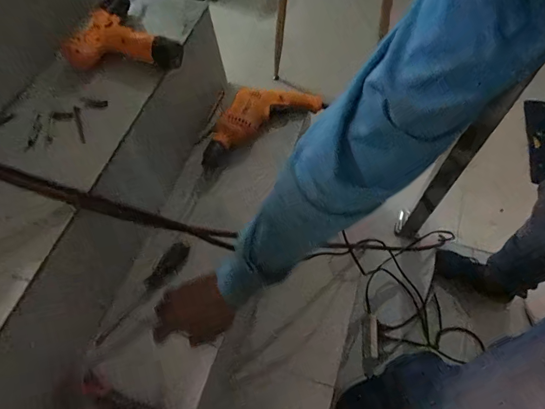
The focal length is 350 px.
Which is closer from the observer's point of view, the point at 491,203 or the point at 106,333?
the point at 106,333

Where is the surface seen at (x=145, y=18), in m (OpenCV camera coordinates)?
(-0.284, -0.418, 0.798)

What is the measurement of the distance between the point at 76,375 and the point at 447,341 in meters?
1.06

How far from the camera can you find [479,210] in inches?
61.49

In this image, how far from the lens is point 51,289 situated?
61.8 centimetres

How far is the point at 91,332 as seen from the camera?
2.128 feet

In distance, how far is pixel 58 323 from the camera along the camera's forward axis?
24.52 inches

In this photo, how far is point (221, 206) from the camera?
81.7 centimetres

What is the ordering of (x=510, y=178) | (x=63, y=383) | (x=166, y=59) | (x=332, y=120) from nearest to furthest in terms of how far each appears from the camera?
(x=332, y=120) → (x=63, y=383) → (x=166, y=59) → (x=510, y=178)

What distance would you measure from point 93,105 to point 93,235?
0.787ft

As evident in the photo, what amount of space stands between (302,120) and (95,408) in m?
0.70

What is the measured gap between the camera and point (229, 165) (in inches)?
31.59

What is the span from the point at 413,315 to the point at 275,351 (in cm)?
45.7

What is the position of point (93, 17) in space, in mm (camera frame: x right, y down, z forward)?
(-352, -370, 709)

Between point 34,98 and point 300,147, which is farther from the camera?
point 34,98

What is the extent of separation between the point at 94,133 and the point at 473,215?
5.130 ft

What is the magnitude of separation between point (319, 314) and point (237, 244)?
0.32m

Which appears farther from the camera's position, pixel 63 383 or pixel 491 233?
pixel 491 233

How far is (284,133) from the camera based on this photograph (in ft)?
2.74

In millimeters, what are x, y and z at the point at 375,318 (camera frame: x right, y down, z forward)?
(305, 337, 1003)

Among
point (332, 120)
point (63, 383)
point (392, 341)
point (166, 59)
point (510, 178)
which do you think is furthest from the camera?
point (510, 178)

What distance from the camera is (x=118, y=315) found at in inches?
26.39

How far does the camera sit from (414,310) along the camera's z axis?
1004mm
